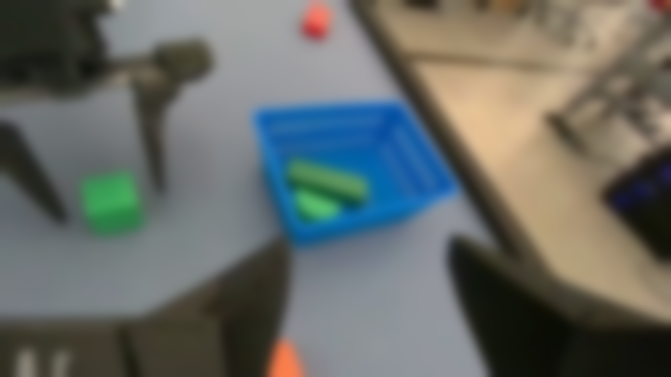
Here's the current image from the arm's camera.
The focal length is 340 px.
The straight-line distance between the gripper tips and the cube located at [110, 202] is 19.1 cm.
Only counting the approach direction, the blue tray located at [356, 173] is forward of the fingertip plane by 22.2 cm.
